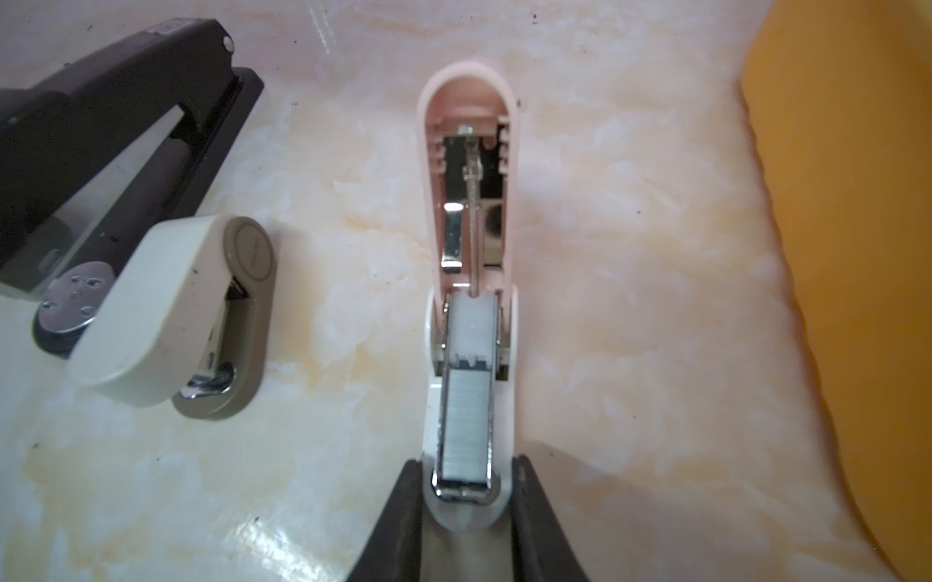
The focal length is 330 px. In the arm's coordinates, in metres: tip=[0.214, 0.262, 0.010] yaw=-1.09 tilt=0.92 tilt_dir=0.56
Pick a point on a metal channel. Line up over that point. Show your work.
Metal channel: pixel (444, 419)
Where the gripper would land: (459, 477)
Offset right in the picture ≈ -0.003 m
Offset up in the picture ≈ 0.013 m
Picture right, in the arm's axes = (cos(yaw), sin(yaw)) = (cos(-1.09), sin(-1.09)) = (0.462, -0.887)
Picture up, in the arm's axes = (-sin(yaw), cos(yaw)) = (0.887, 0.462)
Move = offset right * picture right + offset up * picture up = -0.003 * (0.462, -0.887) + 0.013 * (0.887, 0.462) = (0.010, 0.009) m
New position = tip + move = (0.214, 0.262) + (0.010, 0.009) = (0.224, 0.271) m
Distance to move = sqrt(0.010^2 + 0.009^2) = 0.013 m
Lined up before moving (within 0.02 m)? 0.013 < 0.02, so yes
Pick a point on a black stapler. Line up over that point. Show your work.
Black stapler: pixel (101, 126)
Where the gripper would land: (459, 477)
Offset right in the picture ≈ -0.124 m
Offset up in the picture ≈ 0.105 m
Picture right, in the arm's axes = (cos(yaw), sin(yaw)) = (cos(-1.09), sin(-1.09)) = (0.462, -0.887)
Picture up, in the arm's axes = (-sin(yaw), cos(yaw)) = (0.887, 0.462)
Move = offset right * picture right + offset up * picture up = -0.124 * (0.462, -0.887) + 0.105 * (0.887, 0.462) = (0.036, 0.158) m
New position = tip + move = (0.214, 0.262) + (0.036, 0.158) = (0.250, 0.420) m
Distance to move = sqrt(0.036^2 + 0.158^2) = 0.162 m
Lined up before moving (within 0.02 m)? 0.162 >= 0.02, so no
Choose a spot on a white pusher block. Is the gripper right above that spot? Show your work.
White pusher block: pixel (471, 328)
Where the gripper would land: (459, 477)
Offset right in the picture ≈ 0.005 m
Offset up in the picture ≈ 0.036 m
Picture right, in the arm's axes = (cos(yaw), sin(yaw)) = (cos(-1.09), sin(-1.09)) = (0.462, -0.887)
Picture up, in the arm's axes = (-sin(yaw), cos(yaw)) = (0.887, 0.462)
Move = offset right * picture right + offset up * picture up = 0.005 * (0.462, -0.887) + 0.036 * (0.887, 0.462) = (0.034, 0.012) m
New position = tip + move = (0.214, 0.262) + (0.034, 0.012) = (0.248, 0.274) m
Distance to move = sqrt(0.034^2 + 0.012^2) = 0.036 m
Lined up (within 0.02 m)? 0.036 >= 0.02, so no
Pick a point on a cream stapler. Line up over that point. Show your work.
Cream stapler: pixel (166, 312)
Where the gripper would land: (459, 477)
Offset right in the picture ≈ -0.076 m
Offset up in the picture ≈ 0.038 m
Picture right, in the arm's axes = (cos(yaw), sin(yaw)) = (cos(-1.09), sin(-1.09)) = (0.462, -0.887)
Picture up, in the arm's axes = (-sin(yaw), cos(yaw)) = (0.887, 0.462)
Move = offset right * picture right + offset up * picture up = -0.076 * (0.462, -0.887) + 0.038 * (0.887, 0.462) = (-0.001, 0.085) m
New position = tip + move = (0.214, 0.262) + (-0.001, 0.085) = (0.213, 0.347) m
Distance to move = sqrt((-0.001)^2 + 0.085^2) = 0.085 m
Lined up before moving (within 0.02 m)? 0.085 >= 0.02, so no
